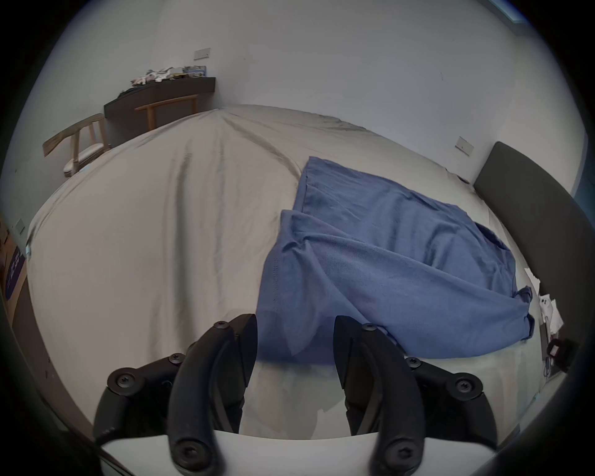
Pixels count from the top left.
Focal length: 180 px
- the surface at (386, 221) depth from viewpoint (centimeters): 25.0
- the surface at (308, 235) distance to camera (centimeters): 18.8
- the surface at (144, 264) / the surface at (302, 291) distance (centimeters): 16.6
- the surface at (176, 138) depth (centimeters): 39.3
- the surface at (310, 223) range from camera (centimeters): 20.1
